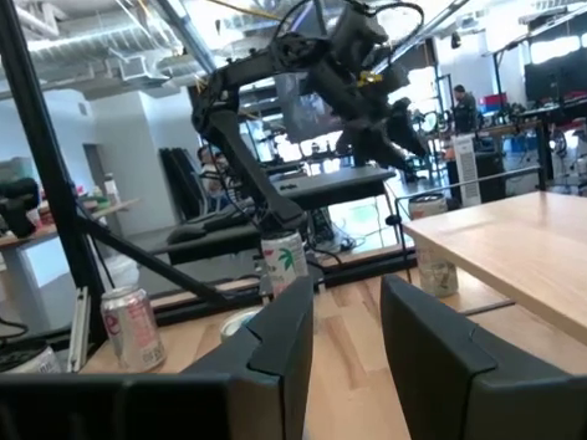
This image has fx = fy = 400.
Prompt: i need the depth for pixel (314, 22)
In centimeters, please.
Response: 116.4 centimeters.

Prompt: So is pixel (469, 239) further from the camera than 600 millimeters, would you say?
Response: No.

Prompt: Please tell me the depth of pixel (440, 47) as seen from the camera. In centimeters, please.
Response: 473.4 centimeters.

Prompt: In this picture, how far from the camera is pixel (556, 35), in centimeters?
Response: 447.3 centimeters.

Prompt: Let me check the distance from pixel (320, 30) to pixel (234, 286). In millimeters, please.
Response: 745 millimeters.

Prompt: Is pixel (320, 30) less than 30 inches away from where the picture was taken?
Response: No.

